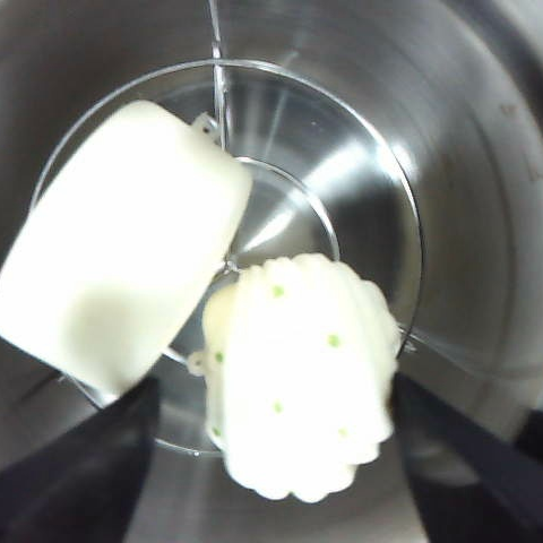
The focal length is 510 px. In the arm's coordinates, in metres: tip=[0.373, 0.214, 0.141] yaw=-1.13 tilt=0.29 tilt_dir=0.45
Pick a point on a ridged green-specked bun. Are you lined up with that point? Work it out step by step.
Ridged green-specked bun: pixel (300, 372)
Where the gripper would land: (279, 392)
Gap right in the picture ≈ 0.005 m
Gap up in the picture ≈ 0.008 m
Picture right, in the arm's axes = (cos(yaw), sin(yaw)) = (cos(-1.13), sin(-1.13)) = (0.427, -0.904)
Picture up, in the arm's axes = (-sin(yaw), cos(yaw)) = (0.904, 0.427)
Move = gap right × picture right + gap up × picture up = 0.005 × (0.427, -0.904) + 0.008 × (0.904, 0.427) = (0.009, -0.001) m
Goal = tip + move = (0.373, 0.214) + (0.009, -0.001) = (0.382, 0.213) m
Distance to move = √(0.009² + (-0.001)²) = 0.009 m
Lined up (within 0.02 m)? 0.009 < 0.02, so yes
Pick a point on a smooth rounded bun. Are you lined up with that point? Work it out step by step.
Smooth rounded bun: pixel (119, 283)
Where the gripper would land: (279, 392)
Gap right in the picture ≈ -0.032 m
Gap up in the picture ≈ 0.027 m
Picture right, in the arm's axes = (cos(yaw), sin(yaw)) = (cos(-1.13), sin(-1.13)) = (0.427, -0.904)
Picture up, in the arm's axes = (-sin(yaw), cos(yaw)) = (0.904, 0.427)
Move = gap right × picture right + gap up × picture up = -0.032 × (0.427, -0.904) + 0.027 × (0.904, 0.427) = (0.011, 0.040) m
Goal = tip + move = (0.373, 0.214) + (0.011, 0.040) = (0.384, 0.254) m
Distance to move = √(0.011² + 0.040²) = 0.041 m
Lined up (within 0.02 m)? 0.041 ≥ 0.02, so no
